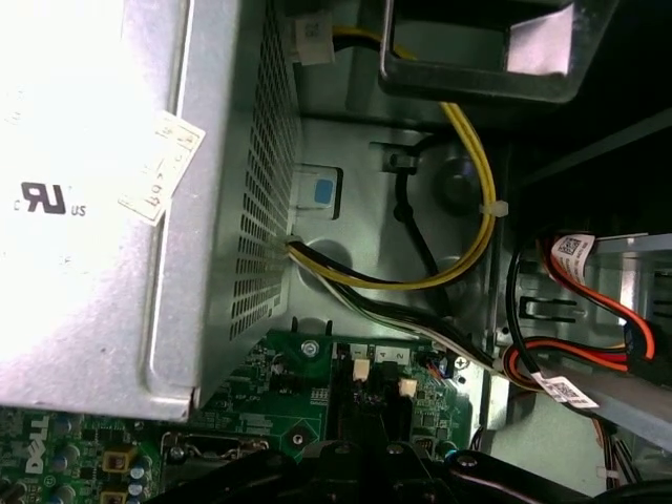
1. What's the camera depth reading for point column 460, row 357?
Roughly 8 in from the viewpoint.
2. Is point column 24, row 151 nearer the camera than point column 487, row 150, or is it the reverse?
I'd say point column 24, row 151.
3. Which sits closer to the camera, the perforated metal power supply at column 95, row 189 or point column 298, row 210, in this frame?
Should be the perforated metal power supply at column 95, row 189.
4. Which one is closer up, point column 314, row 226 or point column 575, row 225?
Point column 575, row 225, by the look of it.
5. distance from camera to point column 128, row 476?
8 in or so.
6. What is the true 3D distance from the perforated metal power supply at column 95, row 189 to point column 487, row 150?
Somewhere around 8 in.
